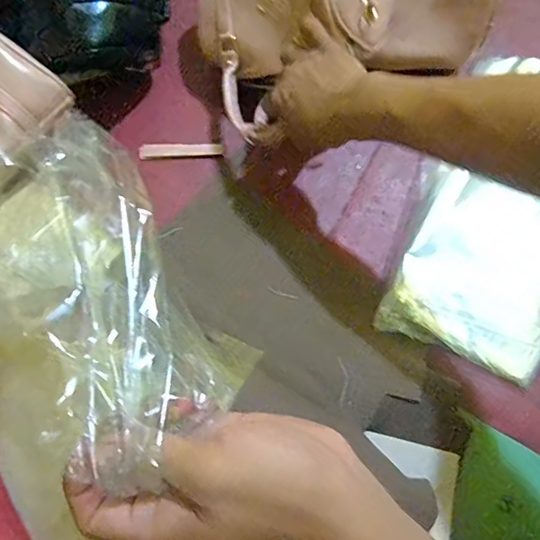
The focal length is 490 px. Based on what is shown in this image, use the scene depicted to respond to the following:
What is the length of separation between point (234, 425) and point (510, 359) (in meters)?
0.411

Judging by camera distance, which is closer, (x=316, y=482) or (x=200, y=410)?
(x=316, y=482)

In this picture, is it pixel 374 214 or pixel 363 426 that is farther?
pixel 374 214

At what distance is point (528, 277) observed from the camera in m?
0.541

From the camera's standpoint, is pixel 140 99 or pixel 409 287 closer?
pixel 409 287

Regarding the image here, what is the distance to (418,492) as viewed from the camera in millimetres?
419

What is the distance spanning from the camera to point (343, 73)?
1.466ft

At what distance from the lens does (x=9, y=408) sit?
0.417m

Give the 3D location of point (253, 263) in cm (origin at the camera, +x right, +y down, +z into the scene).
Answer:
(-1.7, -0.6, 54.6)

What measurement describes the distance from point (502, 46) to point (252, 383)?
73.5cm

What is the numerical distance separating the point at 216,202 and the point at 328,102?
0.659 feet

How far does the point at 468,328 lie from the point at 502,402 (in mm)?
84

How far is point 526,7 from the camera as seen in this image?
780 mm

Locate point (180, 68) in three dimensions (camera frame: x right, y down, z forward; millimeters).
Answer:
(-114, -258, 635)

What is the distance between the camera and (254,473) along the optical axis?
0.651ft

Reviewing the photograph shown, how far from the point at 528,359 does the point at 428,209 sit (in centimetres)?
19.6

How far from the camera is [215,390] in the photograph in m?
0.268

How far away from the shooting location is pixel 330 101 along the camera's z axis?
432mm

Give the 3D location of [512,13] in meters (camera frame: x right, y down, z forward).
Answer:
(0.394, -0.416, 0.800)

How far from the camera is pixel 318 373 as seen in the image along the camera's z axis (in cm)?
46.2

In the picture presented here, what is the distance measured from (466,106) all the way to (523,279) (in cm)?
26.5

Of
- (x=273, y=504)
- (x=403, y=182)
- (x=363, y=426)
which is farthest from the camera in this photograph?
(x=403, y=182)

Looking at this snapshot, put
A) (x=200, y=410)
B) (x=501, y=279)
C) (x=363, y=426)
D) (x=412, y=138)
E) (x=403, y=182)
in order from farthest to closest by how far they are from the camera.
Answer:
1. (x=403, y=182)
2. (x=501, y=279)
3. (x=363, y=426)
4. (x=412, y=138)
5. (x=200, y=410)
